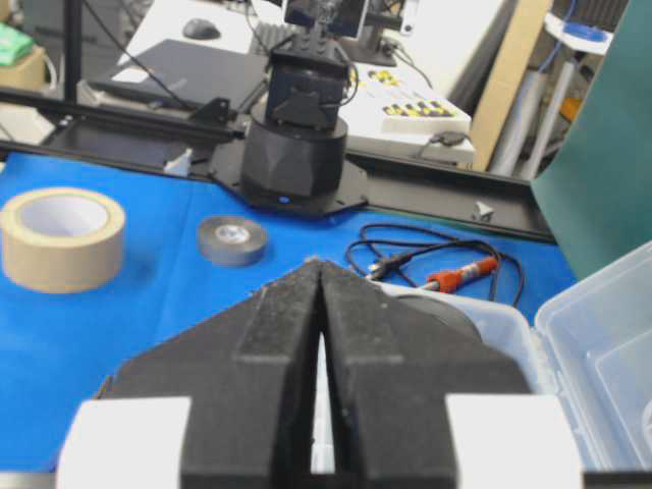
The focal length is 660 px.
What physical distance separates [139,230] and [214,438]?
63.0cm

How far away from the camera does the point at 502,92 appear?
2188 millimetres

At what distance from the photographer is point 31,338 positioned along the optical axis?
520mm

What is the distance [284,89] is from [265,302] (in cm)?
62.7

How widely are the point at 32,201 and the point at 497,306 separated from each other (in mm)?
418

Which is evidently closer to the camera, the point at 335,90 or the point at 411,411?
the point at 411,411

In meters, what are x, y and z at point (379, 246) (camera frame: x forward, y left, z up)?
(0.741, -0.065, 0.009)

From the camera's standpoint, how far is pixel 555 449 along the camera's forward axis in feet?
0.259

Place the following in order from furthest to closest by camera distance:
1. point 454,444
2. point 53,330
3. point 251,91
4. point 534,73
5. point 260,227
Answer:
point 534,73 → point 251,91 → point 260,227 → point 53,330 → point 454,444

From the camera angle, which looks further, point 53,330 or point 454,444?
point 53,330

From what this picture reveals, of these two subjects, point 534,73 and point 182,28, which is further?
point 534,73

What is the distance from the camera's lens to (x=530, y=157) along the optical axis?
2298mm

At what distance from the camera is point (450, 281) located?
0.683 m

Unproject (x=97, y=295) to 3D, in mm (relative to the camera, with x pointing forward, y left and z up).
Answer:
(580, 197, -37)

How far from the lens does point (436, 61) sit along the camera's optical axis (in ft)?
6.778

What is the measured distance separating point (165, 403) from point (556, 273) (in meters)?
0.735

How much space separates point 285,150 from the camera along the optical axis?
740 mm

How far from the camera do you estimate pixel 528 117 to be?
2205mm

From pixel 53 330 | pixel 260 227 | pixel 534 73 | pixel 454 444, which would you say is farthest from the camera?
pixel 534 73

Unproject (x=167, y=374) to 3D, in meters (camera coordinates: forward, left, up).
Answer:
(0.093, 0.022, -0.017)

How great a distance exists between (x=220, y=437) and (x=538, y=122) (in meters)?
2.394

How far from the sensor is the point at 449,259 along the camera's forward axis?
29.42 inches
